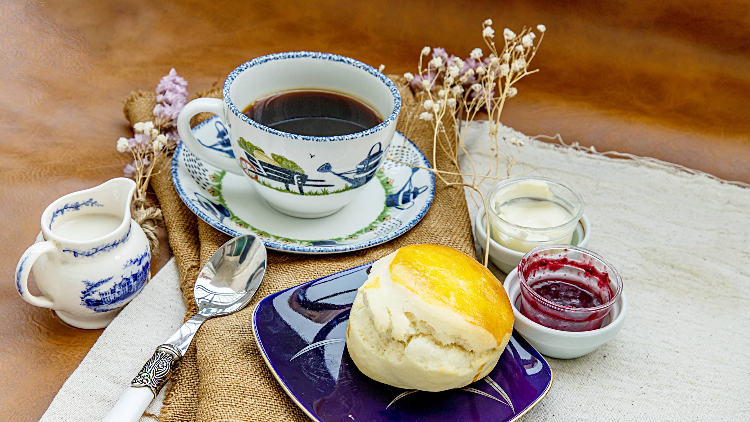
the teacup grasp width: 10.9 cm
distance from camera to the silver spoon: 42.7 cm
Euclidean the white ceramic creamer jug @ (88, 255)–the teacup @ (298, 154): 10.8 cm
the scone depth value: 37.7 cm
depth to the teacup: 43.2 cm
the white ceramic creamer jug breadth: 7.2 cm
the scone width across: 7.1 cm
